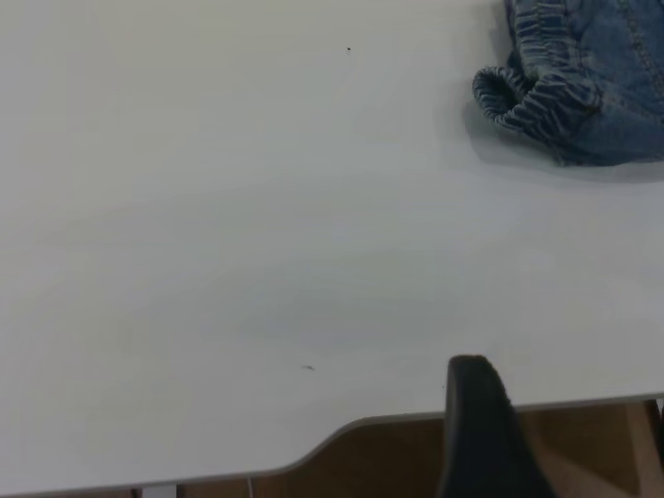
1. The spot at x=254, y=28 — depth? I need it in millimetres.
Close to 554 millimetres.
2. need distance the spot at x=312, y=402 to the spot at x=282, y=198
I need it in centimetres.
It's about 15.5 centimetres.
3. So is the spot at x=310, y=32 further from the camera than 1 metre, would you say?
Nope.
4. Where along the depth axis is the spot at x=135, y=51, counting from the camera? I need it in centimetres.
About 54.9 centimetres from the camera.
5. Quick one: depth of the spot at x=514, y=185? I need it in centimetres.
That's 46.0 centimetres.
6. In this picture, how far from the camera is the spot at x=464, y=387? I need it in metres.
Roughly 0.111 metres.
